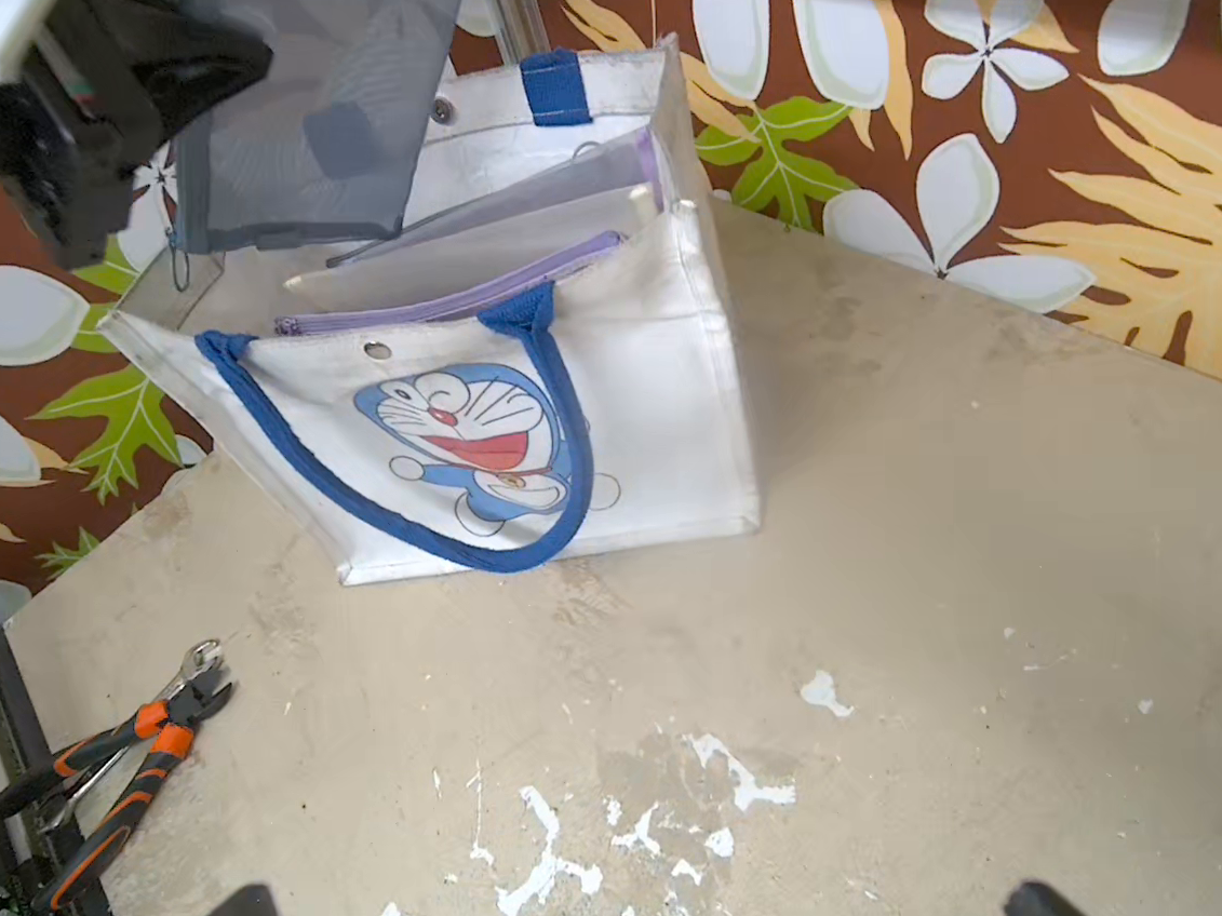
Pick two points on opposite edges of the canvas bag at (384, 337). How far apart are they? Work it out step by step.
True size ≈ 30.5 cm
Edges: (152, 378), (721, 279)
Apparent size = √((721 − 152)² + (378 − 279)²) = 578 px
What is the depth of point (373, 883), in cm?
42.5
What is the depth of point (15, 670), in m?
0.585
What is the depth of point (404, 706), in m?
0.484
